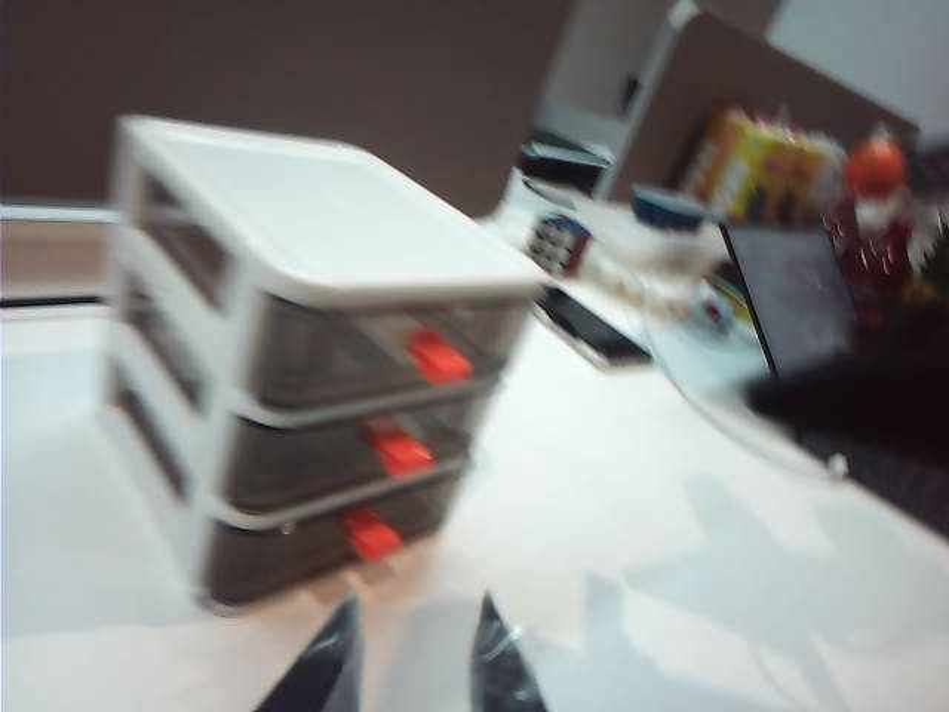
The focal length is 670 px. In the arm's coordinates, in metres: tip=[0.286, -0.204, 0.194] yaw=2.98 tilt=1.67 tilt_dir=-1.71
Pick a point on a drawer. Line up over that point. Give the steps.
Drawer: pixel (278, 467)
Where the gripper would land: below the image
Error right in the image ≈ -0.051 m
Error up in the image ≈ 0.149 m
Image right, in the arm's axes = (cos(yaw), sin(yaw)) = (cos(2.98), sin(2.98)) = (-0.987, 0.161)
Image up, in the arm's axes = (-sin(yaw), cos(yaw)) = (-0.161, -0.987)
Move = error right * image right + error up * image up = -0.051 * (-0.987, 0.161) + 0.149 * (-0.161, -0.987) = (0.026, -0.155) m
Target = tip + move = (0.286, -0.204) + (0.026, -0.155) = (0.312, -0.359) m
Length of the move = sqrt(0.026^2 + (-0.155)^2) = 0.157 m
Lined up before moving (within 0.02 m)? 0.157 >= 0.02, so no
